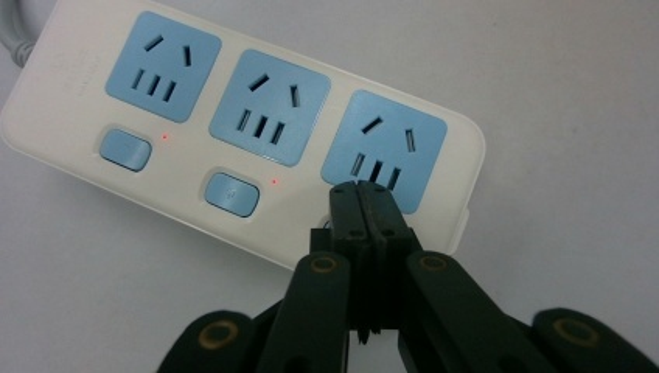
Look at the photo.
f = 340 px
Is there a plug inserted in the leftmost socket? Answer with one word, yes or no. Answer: No
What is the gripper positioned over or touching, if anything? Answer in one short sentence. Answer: Its closed tips are over the lower edge of a power strip, hiding part of it, and nothing is clearly held between them.
What is the depth value of the power strip @ x=232, y=132? Answer: Estimated at 12 centimeters.
distance camera the point at x=145, y=272 Answer: That's 14 centimeters.
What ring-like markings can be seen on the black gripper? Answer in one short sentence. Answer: The gripper has brownish-gold rings on its dark linkages.
